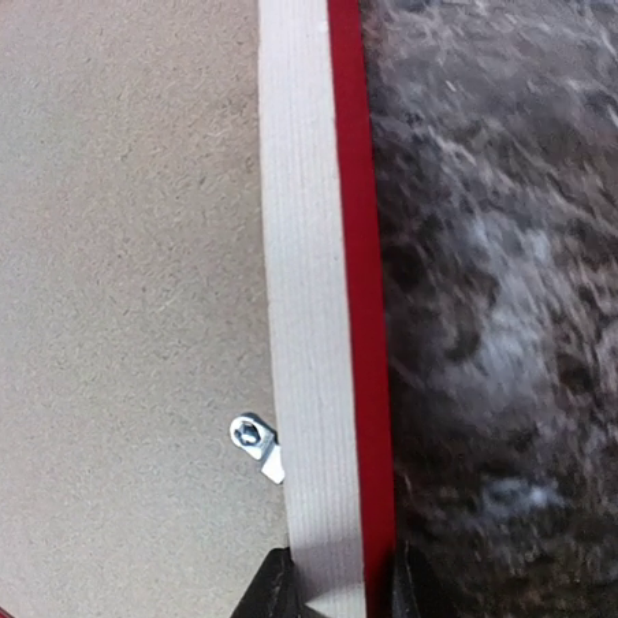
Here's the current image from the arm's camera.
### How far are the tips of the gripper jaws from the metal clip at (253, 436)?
0.036 m.

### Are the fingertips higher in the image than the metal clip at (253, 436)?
No.

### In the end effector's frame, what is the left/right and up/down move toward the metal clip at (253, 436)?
Left: 0.021 m, up: 0.020 m.

